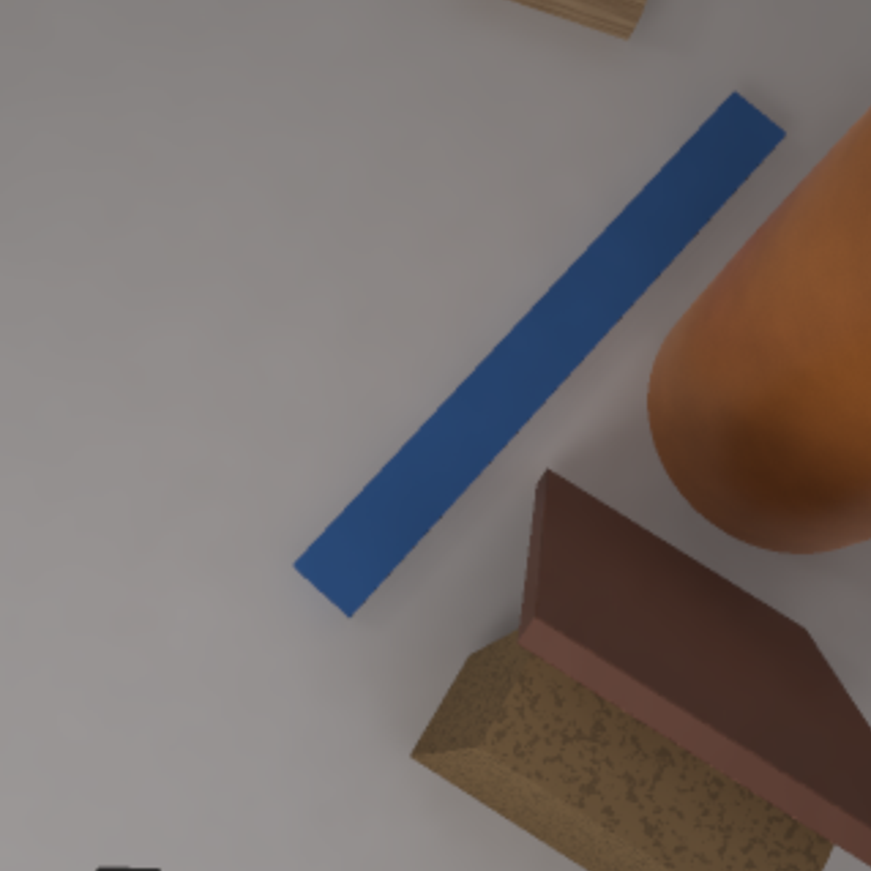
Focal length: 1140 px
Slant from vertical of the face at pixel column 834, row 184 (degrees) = 1
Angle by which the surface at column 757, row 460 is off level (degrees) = 89
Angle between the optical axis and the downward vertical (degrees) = 20
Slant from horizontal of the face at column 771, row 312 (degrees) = 89
